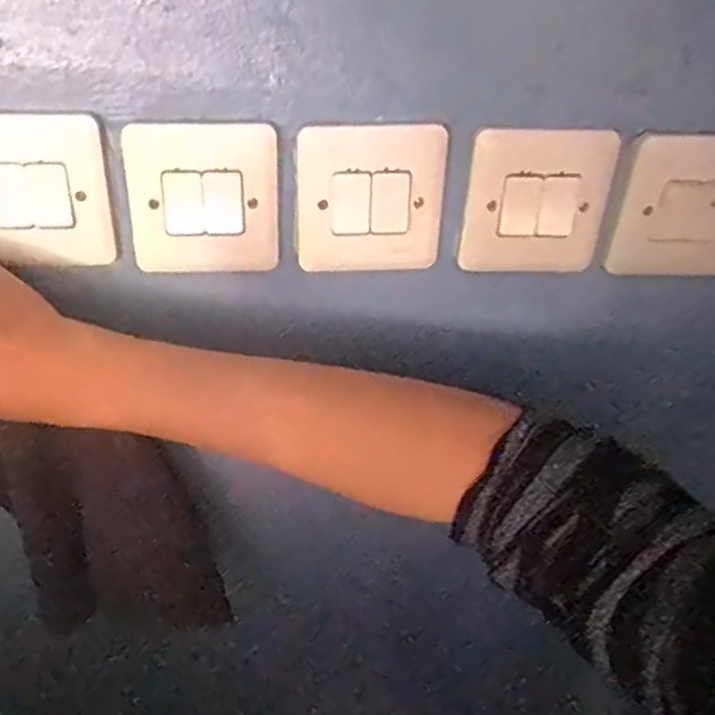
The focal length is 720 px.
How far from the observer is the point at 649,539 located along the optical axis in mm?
311

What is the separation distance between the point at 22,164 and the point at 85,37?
70mm

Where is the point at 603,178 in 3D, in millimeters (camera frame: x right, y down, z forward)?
(132, -96, 405)

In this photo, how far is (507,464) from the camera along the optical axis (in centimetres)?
34.7

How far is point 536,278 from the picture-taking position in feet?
1.441

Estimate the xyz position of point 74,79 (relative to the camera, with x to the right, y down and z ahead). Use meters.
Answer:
(-0.141, -0.138, 0.361)

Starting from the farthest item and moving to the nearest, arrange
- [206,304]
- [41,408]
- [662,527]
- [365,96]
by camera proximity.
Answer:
[206,304] > [365,96] > [41,408] > [662,527]

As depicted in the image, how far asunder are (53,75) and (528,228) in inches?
10.26

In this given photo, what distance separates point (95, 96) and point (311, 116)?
0.361 feet

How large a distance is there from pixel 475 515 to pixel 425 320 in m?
0.139

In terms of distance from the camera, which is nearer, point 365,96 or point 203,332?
point 365,96

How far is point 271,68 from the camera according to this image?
14.61 inches

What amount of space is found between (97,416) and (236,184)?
140mm

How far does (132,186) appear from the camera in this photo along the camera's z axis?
0.379 m

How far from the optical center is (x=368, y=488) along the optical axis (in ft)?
1.213

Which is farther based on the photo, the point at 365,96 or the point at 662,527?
the point at 365,96

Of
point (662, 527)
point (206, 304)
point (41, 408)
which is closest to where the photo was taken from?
point (662, 527)

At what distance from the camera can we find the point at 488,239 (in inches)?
16.43

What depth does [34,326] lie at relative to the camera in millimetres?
349

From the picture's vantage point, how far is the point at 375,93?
1.262 feet

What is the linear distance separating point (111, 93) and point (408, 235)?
0.558 feet

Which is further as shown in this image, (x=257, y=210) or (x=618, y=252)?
(x=618, y=252)

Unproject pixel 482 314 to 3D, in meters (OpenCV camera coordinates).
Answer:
(0.076, -0.026, 0.453)
